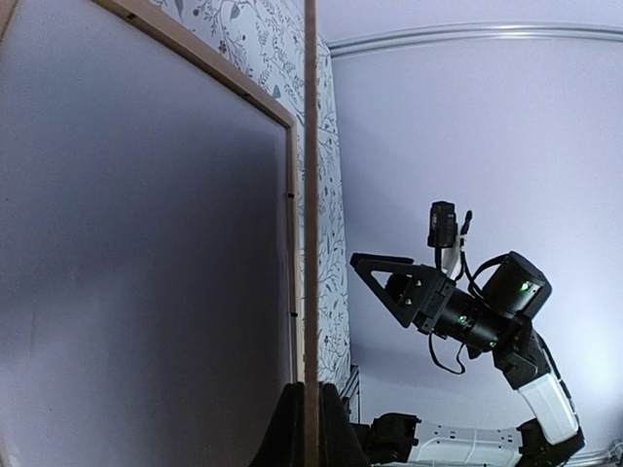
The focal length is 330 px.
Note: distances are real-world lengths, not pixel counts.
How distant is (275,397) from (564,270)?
62.6 centimetres

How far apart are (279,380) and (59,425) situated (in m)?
0.25

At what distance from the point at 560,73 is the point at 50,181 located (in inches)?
33.12

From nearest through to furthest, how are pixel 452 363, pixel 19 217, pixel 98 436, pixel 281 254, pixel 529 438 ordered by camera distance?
pixel 19 217, pixel 98 436, pixel 281 254, pixel 529 438, pixel 452 363

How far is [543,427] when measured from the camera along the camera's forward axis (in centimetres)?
34.9

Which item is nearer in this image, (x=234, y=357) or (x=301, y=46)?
(x=234, y=357)

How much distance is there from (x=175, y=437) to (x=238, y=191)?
0.656ft

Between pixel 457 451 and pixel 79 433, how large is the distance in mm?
529

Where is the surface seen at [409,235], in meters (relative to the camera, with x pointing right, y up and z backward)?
(0.207, -0.014, -0.662)

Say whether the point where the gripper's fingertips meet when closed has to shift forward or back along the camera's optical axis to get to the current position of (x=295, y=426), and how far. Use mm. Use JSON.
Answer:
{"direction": "back", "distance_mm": 25}

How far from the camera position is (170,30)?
0.599 ft

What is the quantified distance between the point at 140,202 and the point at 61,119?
2.69 inches

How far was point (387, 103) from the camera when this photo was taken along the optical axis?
662 millimetres

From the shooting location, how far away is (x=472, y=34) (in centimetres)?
57.2

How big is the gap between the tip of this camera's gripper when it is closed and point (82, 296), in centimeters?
12.1

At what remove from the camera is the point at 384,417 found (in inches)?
19.69

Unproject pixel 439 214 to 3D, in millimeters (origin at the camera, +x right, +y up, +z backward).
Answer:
(150, 17, -360)

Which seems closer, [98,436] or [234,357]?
[98,436]

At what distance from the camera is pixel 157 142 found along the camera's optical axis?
188mm

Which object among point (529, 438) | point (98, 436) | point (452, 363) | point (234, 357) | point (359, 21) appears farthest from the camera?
point (452, 363)

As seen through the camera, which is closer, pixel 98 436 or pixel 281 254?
pixel 98 436

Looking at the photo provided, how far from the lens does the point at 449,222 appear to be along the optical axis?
353mm

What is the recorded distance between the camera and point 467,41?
592 millimetres

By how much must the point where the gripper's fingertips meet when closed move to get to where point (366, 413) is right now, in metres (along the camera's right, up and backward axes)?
(0.141, -0.400, -0.623)

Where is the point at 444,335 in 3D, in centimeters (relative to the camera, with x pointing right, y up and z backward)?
(16.1, -12.6, -35.9)

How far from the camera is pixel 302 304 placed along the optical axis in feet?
1.23

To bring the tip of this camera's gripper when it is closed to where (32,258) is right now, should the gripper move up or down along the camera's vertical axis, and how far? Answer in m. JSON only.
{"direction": "up", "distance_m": 0.039}
